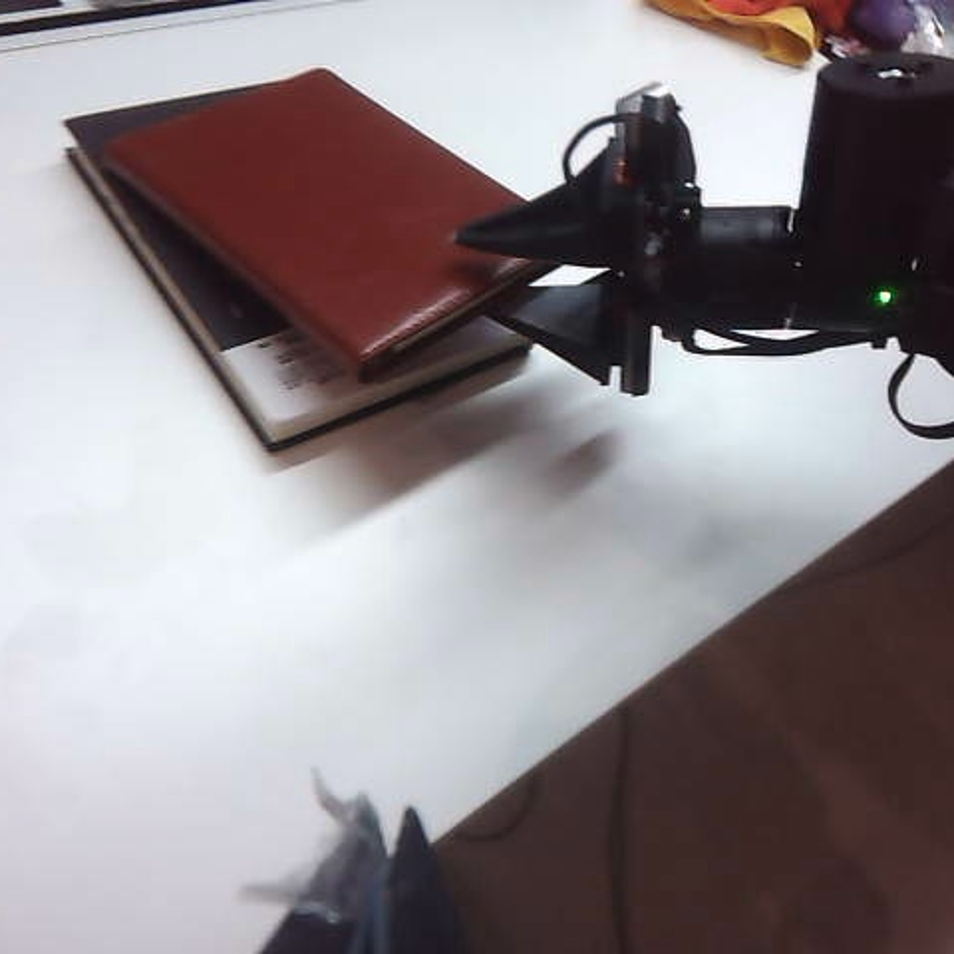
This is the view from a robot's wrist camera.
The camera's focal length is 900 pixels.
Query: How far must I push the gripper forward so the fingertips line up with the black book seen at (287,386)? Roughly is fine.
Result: 0.35 m
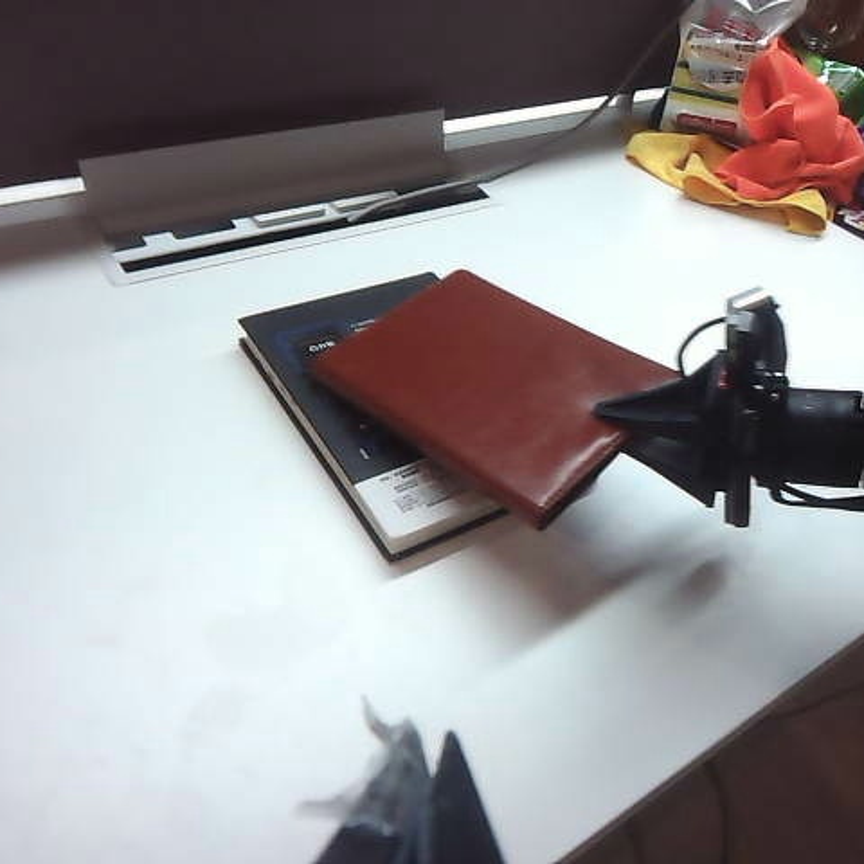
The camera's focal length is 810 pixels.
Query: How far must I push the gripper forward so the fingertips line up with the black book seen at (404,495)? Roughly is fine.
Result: 0.38 m
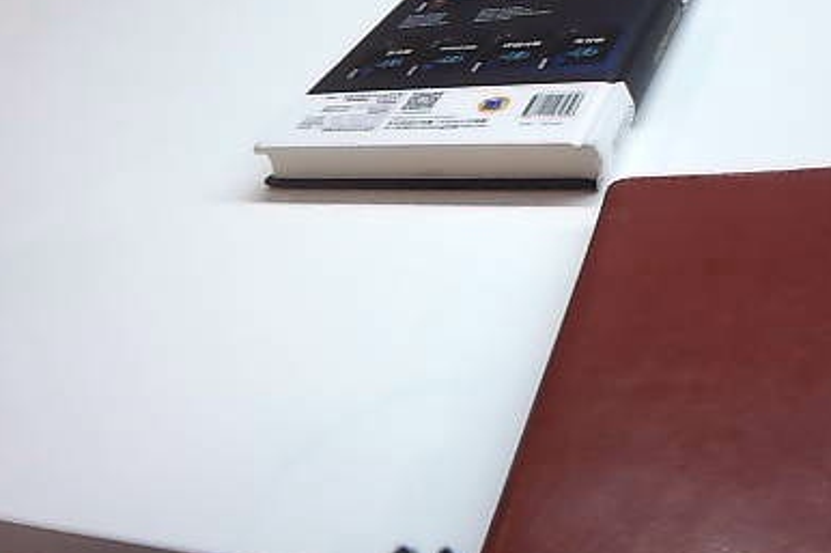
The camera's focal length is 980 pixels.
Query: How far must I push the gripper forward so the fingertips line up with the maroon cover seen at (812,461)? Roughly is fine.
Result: 0.11 m
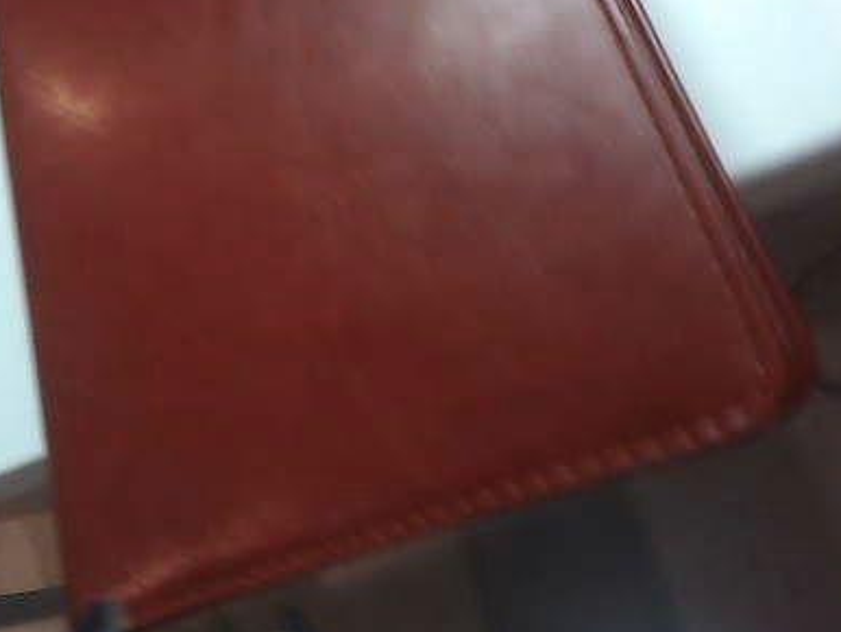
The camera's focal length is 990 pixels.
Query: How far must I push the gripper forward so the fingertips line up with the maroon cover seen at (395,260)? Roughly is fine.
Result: 0.08 m
